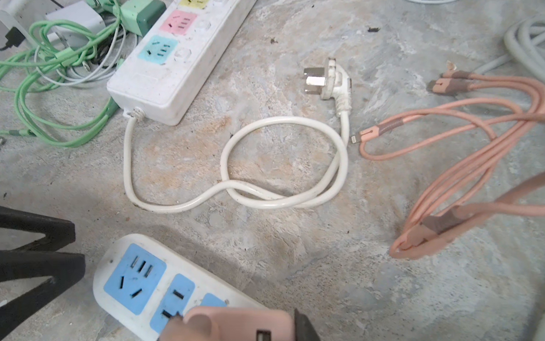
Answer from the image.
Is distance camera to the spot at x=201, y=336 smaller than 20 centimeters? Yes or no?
Yes.
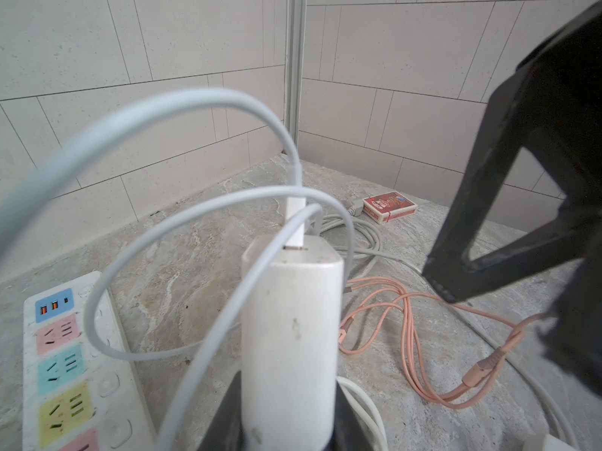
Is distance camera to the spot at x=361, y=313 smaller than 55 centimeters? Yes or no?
Yes.
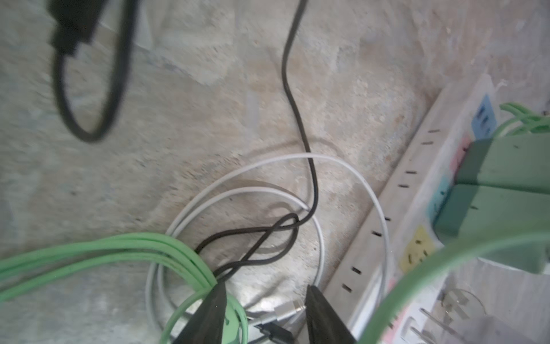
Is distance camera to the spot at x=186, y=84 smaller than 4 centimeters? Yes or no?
No.
